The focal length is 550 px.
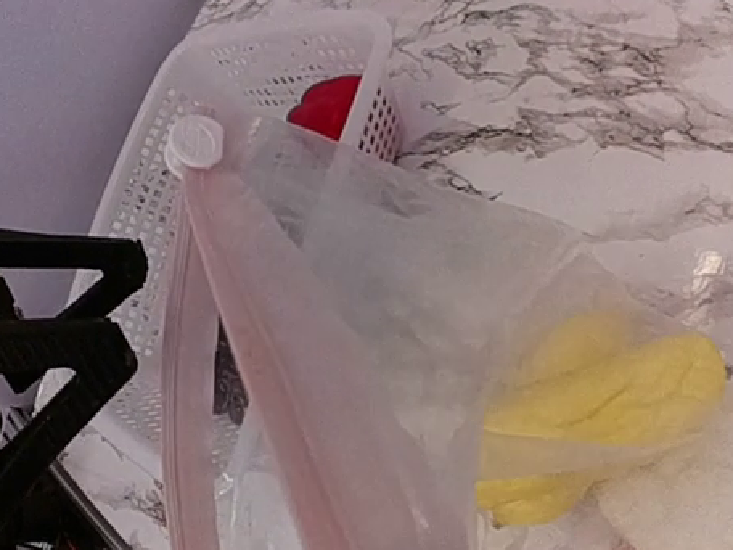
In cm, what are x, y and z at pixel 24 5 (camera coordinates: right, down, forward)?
(-44.6, -35.2, 57.0)

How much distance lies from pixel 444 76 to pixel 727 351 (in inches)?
11.96

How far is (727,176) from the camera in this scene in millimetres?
302

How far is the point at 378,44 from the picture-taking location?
342mm

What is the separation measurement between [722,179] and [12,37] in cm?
77.5

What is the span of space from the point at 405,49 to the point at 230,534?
1.470 feet

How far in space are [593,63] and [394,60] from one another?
0.590 feet

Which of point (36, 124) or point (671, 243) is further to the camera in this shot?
point (36, 124)

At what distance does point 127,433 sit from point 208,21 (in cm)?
54.7

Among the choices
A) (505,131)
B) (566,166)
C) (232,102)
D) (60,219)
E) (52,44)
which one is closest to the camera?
(566,166)

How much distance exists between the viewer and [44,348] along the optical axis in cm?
11.6

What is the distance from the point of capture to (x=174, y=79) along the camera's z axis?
1.587 ft

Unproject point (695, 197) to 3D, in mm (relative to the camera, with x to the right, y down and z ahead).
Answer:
(210, -51, 310)

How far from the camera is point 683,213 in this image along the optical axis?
31.3cm

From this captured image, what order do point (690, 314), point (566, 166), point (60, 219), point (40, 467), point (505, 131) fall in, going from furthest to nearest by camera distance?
point (60, 219) → point (505, 131) → point (566, 166) → point (690, 314) → point (40, 467)

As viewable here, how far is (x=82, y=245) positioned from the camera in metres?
0.173

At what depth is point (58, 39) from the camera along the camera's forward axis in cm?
62.1

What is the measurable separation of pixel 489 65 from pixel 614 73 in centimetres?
10.3

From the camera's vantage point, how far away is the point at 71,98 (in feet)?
2.166

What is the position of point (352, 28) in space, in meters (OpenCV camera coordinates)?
(-0.010, -0.174, 0.366)

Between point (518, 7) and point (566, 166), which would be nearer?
point (566, 166)

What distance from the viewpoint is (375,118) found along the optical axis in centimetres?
37.0

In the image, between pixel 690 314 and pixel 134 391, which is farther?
pixel 134 391
